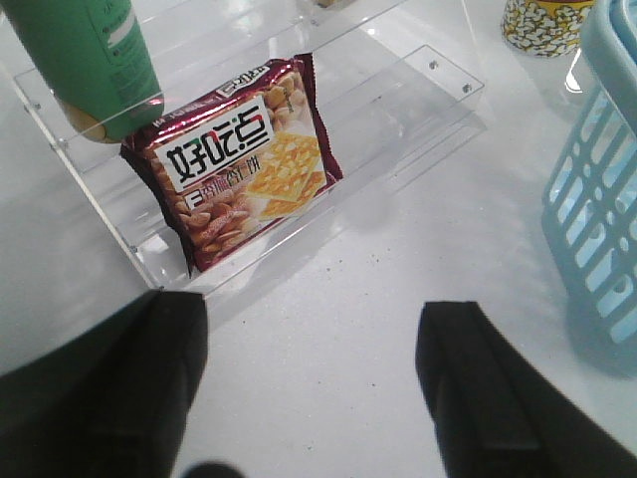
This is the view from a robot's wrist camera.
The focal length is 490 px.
What's the z-distance of pixel (470, 272) from the camera?

approx. 15.4 inches

How far from the camera would you say pixel (537, 206) is?

approx. 16.8 inches

Find the distance between pixel (307, 51) and the camera.

approx. 21.3 inches

what depth is pixel (274, 76) at

approx. 13.2 inches

In this photo, does pixel (327, 39) lie less than 39 inches from the point the shot was taken from?

yes

